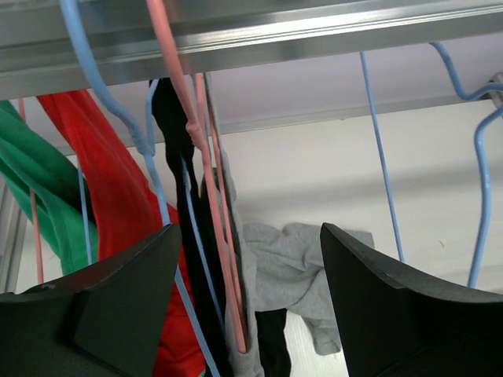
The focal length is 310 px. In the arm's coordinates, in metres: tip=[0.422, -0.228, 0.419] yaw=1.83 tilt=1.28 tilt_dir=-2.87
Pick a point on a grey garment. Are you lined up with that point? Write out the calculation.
Grey garment: pixel (292, 283)
Going straight down, the gripper lands at: (263, 290)
Error right in the image ≈ 0.044 m
Error up in the image ≈ 0.012 m
Image right, in the arm's axes = (cos(yaw), sin(yaw)) = (cos(1.83), sin(1.83)) = (-0.256, 0.967)
Image up, in the arm's axes = (-sin(yaw), cos(yaw)) = (-0.967, -0.256)
Move = error right × image right + error up × image up = 0.044 × (-0.256, 0.967) + 0.012 × (-0.967, -0.256) = (-0.023, 0.039) m
Target = tip + move = (0.422, -0.228) + (-0.023, 0.039) = (0.399, -0.189) m
Distance to move = √((-0.023)² + 0.039²) = 0.045 m
Lined up (within 0.02 m)? 0.045 ≥ 0.02, so no
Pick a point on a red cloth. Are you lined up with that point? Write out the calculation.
Red cloth: pixel (122, 200)
Going straight down, the gripper lands at: (263, 290)
Error right in the image ≈ -0.155 m
Error up in the image ≈ 0.084 m
Image right, in the arm's axes = (cos(yaw), sin(yaw)) = (cos(1.83), sin(1.83)) = (-0.256, 0.967)
Image up, in the arm's axes = (-sin(yaw), cos(yaw)) = (-0.967, -0.256)
Move = error right × image right + error up × image up = -0.155 × (-0.256, 0.967) + 0.084 × (-0.967, -0.256) = (-0.042, -0.171) m
Target = tip + move = (0.422, -0.228) + (-0.042, -0.171) = (0.380, -0.399) m
Distance to move = √((-0.042)² + (-0.171)²) = 0.176 m
Lined up (within 0.02 m)? 0.176 ≥ 0.02, so no
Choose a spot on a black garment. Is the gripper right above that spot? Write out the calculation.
Black garment: pixel (275, 356)
Going straight down, the gripper lands at: (263, 290)
Error right in the image ≈ 0.015 m
Error up in the image ≈ -0.093 m
Image right, in the arm's axes = (cos(yaw), sin(yaw)) = (cos(1.83), sin(1.83)) = (-0.256, 0.967)
Image up, in the arm's axes = (-sin(yaw), cos(yaw)) = (-0.967, -0.256)
Move = error right × image right + error up × image up = 0.015 × (-0.256, 0.967) + (-0.093) × (-0.967, -0.256) = (0.086, 0.038) m
Target = tip + move = (0.422, -0.228) + (0.086, 0.038) = (0.508, -0.190) m
Distance to move = √(0.086² + 0.038²) = 0.094 m
Lined up (within 0.02 m)? 0.094 ≥ 0.02, so no
